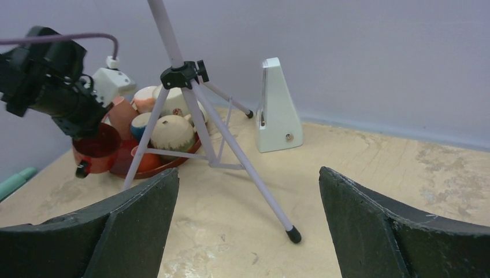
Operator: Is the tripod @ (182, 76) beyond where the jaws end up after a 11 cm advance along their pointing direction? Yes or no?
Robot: Yes
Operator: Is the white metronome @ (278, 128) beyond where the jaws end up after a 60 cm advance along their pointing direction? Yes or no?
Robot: No
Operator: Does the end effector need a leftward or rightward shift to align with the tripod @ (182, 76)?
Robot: Left
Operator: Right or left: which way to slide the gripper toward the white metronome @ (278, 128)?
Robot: Right
